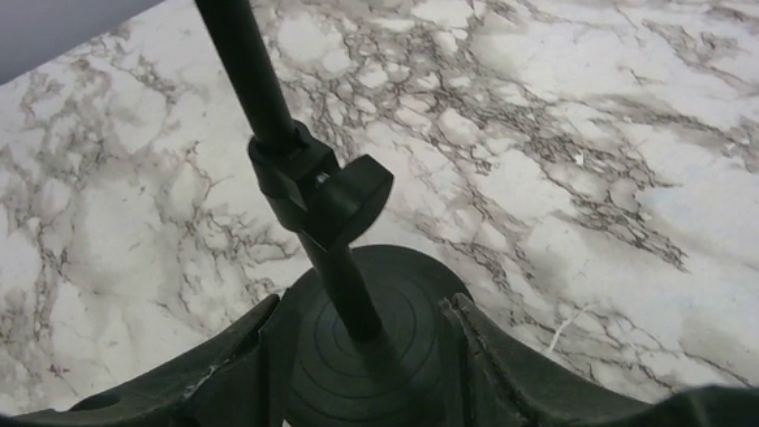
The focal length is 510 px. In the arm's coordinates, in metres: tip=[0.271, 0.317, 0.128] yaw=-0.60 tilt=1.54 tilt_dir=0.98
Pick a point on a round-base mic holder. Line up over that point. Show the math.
Round-base mic holder: at (366, 400)
Spot straight below the gripper: (414, 424)
Offset right in the picture ≈ -0.022 m
Offset up in the picture ≈ 0.011 m
Picture right, in the arm's axes = (cos(yaw), sin(yaw)) = (cos(-0.60), sin(-0.60)) = (0.825, -0.565)
Picture up, in the arm's axes = (-sin(yaw), cos(yaw)) = (0.565, 0.825)
Move = offset right · picture right + offset up · picture up = -0.022 · (0.825, -0.565) + 0.011 · (0.565, 0.825) = (-0.012, 0.022) m
Goal = tip + move = (0.271, 0.317) + (-0.012, 0.022) = (0.259, 0.339) m
Length of the move = √((-0.012)² + 0.022²) = 0.025 m
Lined up already (within 0.02 m)? 0.025 ≥ 0.02, so no
